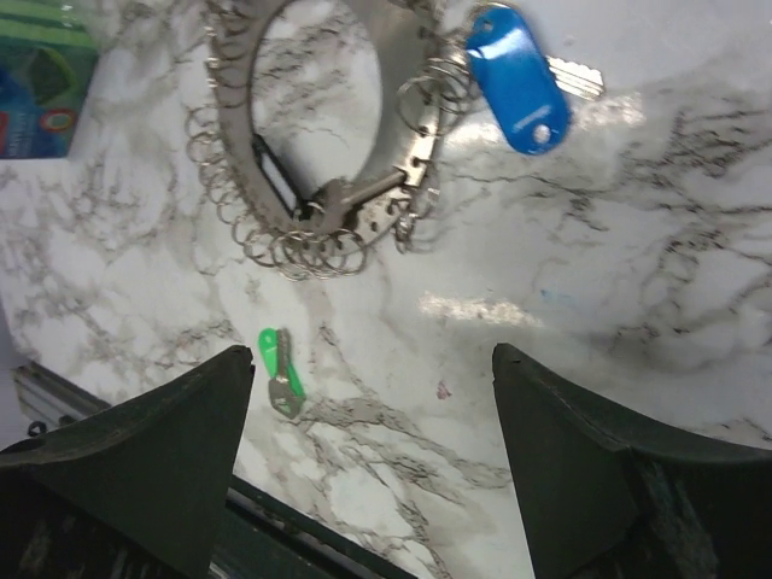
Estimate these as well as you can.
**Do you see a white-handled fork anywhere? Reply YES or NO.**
NO

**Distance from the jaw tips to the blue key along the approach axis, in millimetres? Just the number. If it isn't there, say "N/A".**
68

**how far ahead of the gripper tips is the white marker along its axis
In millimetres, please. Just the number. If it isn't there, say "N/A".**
N/A

